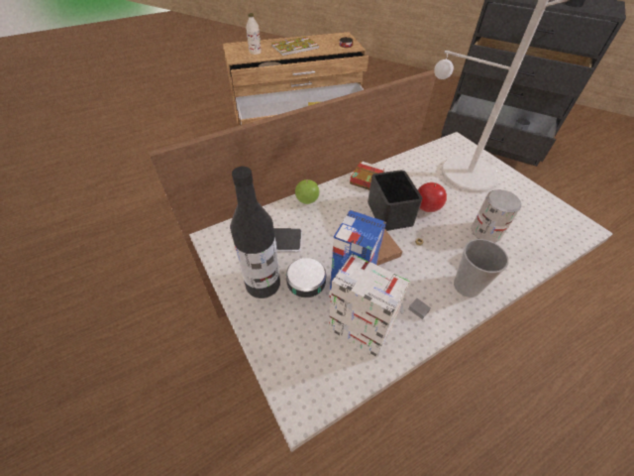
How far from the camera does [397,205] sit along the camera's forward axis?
794 mm

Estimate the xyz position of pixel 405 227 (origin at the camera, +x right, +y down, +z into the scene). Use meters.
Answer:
(0.221, -0.026, 0.862)

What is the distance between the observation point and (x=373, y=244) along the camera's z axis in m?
0.57

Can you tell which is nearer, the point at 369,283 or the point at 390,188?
the point at 369,283

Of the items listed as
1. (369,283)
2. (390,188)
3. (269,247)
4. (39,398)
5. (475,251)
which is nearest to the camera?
(369,283)

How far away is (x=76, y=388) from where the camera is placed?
1244mm

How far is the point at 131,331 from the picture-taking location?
4.555 ft

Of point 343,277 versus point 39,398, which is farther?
point 39,398

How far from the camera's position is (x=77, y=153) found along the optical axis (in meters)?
2.17

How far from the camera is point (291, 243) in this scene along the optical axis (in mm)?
815

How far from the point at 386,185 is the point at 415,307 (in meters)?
0.34

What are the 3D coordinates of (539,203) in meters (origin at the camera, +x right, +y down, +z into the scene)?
(0.595, -0.091, 0.925)

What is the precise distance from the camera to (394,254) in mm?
781

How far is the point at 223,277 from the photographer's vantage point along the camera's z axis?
29.94 inches

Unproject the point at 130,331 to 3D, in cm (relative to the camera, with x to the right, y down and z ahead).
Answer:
(-74.9, 37.6, 138.8)

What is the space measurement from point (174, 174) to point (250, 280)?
0.40 m

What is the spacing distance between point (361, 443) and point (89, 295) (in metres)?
1.26

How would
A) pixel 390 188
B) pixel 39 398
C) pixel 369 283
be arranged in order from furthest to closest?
pixel 39 398 > pixel 390 188 > pixel 369 283

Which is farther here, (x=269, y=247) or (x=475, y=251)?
(x=475, y=251)

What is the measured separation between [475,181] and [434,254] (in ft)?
0.98

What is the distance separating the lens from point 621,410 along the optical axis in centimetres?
121.4

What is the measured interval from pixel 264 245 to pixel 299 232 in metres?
0.24

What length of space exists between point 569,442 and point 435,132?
72.97 inches
